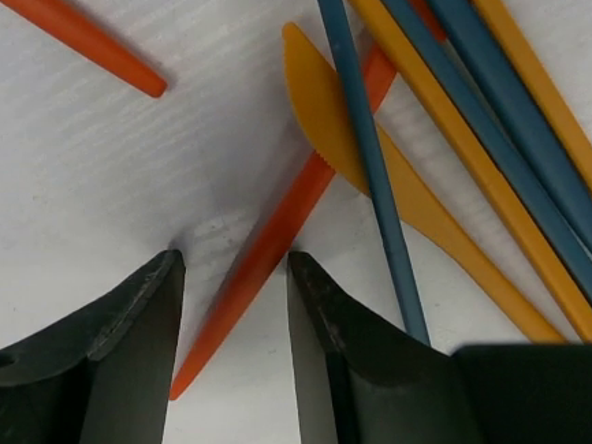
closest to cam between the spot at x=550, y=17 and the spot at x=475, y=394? the spot at x=475, y=394
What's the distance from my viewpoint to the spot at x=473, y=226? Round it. about 0.15 m
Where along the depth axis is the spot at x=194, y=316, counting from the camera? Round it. about 0.16 m
